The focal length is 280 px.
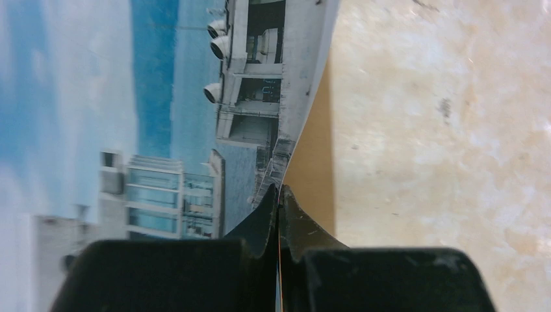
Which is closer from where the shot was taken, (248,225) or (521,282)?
(248,225)

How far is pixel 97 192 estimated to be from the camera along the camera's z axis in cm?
18.4

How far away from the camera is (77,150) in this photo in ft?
0.592

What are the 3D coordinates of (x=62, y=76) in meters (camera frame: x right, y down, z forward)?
(-0.136, -0.050, 0.173)

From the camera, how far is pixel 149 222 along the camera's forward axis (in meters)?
0.180

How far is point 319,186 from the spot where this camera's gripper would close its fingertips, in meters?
0.044

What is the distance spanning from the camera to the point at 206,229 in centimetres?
17.2

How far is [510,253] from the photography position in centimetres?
18.0

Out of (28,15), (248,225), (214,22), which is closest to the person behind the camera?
(248,225)

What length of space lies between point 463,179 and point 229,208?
0.149 meters

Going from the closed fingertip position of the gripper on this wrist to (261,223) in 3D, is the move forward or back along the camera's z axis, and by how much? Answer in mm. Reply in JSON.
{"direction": "back", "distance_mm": 54}

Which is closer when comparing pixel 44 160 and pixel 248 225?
pixel 248 225

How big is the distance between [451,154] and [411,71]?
0.058 metres

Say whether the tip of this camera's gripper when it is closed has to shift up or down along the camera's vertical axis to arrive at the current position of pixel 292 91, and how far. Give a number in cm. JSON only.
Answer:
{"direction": "up", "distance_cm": 5.4}

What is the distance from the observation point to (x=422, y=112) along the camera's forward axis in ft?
0.575

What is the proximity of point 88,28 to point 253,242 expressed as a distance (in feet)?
0.569

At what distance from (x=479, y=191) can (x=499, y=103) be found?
56 millimetres

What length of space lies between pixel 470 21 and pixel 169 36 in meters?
0.179

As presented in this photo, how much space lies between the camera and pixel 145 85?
0.169 metres

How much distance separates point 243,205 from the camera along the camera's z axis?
6.46 inches

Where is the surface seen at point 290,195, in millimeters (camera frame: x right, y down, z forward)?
(5, 19, 131)

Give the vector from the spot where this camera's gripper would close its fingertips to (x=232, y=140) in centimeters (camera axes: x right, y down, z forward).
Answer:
(-2.8, -2.8, 1.3)

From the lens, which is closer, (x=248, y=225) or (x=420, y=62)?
(x=248, y=225)

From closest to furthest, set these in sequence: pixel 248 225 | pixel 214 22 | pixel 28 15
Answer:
pixel 248 225 < pixel 214 22 < pixel 28 15

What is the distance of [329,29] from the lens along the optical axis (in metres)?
0.171

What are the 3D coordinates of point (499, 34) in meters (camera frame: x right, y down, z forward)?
(0.131, -0.073, 0.165)
